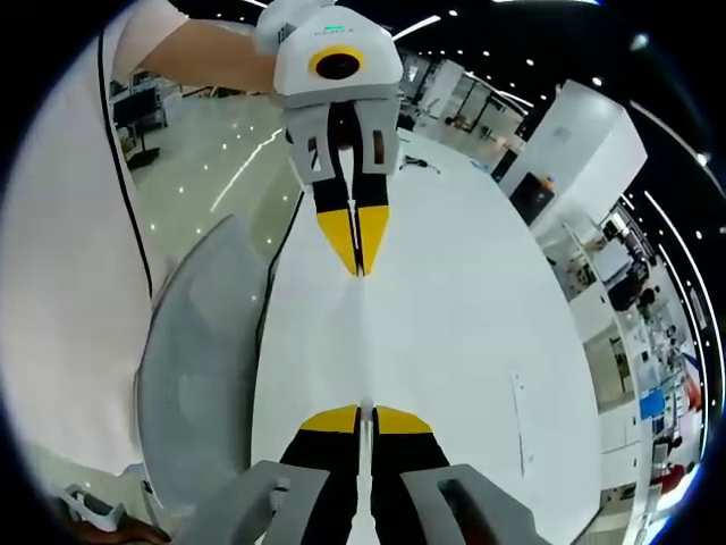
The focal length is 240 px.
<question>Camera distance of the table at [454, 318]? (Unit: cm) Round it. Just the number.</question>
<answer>55</answer>
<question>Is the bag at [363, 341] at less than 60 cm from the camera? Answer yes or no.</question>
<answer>yes</answer>
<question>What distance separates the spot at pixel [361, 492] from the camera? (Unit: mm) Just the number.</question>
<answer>284</answer>
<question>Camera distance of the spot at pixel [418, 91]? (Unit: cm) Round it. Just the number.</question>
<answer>438</answer>
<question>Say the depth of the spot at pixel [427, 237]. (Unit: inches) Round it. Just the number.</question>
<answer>27</answer>
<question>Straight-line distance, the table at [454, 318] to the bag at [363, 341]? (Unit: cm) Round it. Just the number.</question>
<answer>24</answer>
